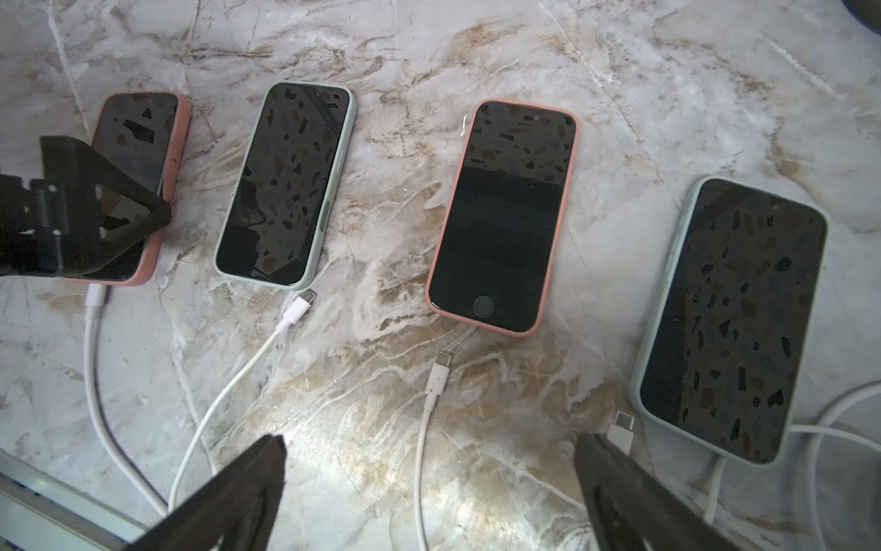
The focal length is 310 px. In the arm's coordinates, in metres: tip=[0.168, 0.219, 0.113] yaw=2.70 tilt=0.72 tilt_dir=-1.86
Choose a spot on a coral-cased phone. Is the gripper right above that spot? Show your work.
Coral-cased phone: pixel (144, 124)
Going straight down, the gripper lands at: (458, 403)
Error right in the picture ≈ -0.247 m
Error up in the picture ≈ 0.193 m
Picture right, in the arm's axes = (cos(yaw), sin(yaw)) = (cos(2.70), sin(2.70)) = (-0.904, 0.427)
Picture up, in the arm's axes = (-sin(yaw), cos(yaw)) = (-0.427, -0.904)
Move = error right · picture right + error up · picture up = -0.247 · (-0.904, 0.427) + 0.193 · (-0.427, -0.904) = (0.141, -0.280) m
New position = tip + move = (0.168, 0.219) + (0.141, -0.280) = (0.309, -0.061) m
Length of the move = √(0.141² + (-0.280)²) = 0.313 m
Lined up (within 0.02 m)? 0.313 ≥ 0.02, so no
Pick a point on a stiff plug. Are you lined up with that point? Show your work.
Stiff plug: pixel (96, 295)
Going straight down, the gripper lands at: (458, 403)
Error right in the picture ≈ -0.263 m
Error up in the picture ≈ 0.066 m
Picture right, in the arm's axes = (cos(yaw), sin(yaw)) = (cos(2.70), sin(2.70)) = (-0.904, 0.427)
Picture up, in the arm's axes = (-sin(yaw), cos(yaw)) = (-0.427, -0.904)
Move = error right · picture right + error up · picture up = -0.263 · (-0.904, 0.427) + 0.066 · (-0.427, -0.904) = (0.210, -0.172) m
New position = tip + move = (0.168, 0.219) + (0.210, -0.172) = (0.378, 0.047) m
Length of the move = √(0.210² + (-0.172)²) = 0.271 m
Lined up (within 0.02 m)? 0.271 ≥ 0.02, so no
